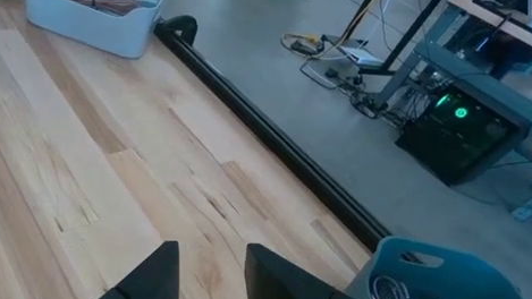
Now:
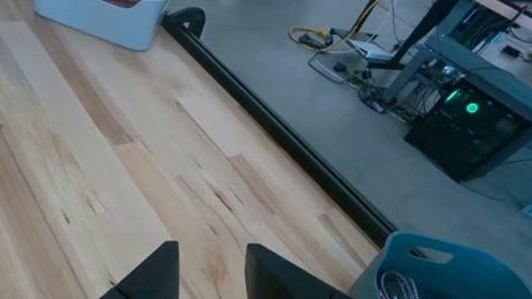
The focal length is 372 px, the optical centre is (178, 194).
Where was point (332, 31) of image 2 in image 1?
[324, 37]
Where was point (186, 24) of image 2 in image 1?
[179, 32]
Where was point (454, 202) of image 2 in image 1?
[445, 205]
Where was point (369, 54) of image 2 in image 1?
[360, 61]
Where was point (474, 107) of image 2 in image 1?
[463, 111]
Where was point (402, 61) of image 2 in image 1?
[392, 67]
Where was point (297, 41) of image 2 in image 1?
[289, 48]
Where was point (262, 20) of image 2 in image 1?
[254, 27]
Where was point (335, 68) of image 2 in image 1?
[326, 74]
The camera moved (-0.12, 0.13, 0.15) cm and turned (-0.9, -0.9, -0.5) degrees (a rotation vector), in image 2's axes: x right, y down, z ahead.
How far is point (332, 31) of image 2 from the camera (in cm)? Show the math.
In image 1: (324, 37)
Lens distortion: small
With the camera's turn undone = (324, 37) rotated by (0.9, 0.9, 0.5) degrees = (333, 30)
Parallax in x = 333 - 332 = 1 px, too small to triangulate
Depth ≈ 351.0 cm
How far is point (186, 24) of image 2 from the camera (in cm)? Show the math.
In image 1: (179, 32)
Lens distortion: small
With the camera's turn undone = (179, 32) rotated by (0.9, 0.9, 0.5) degrees = (186, 25)
Parallax in y = 25 - 24 = 1 px, too small to triangulate
Depth ≈ 64.7 cm
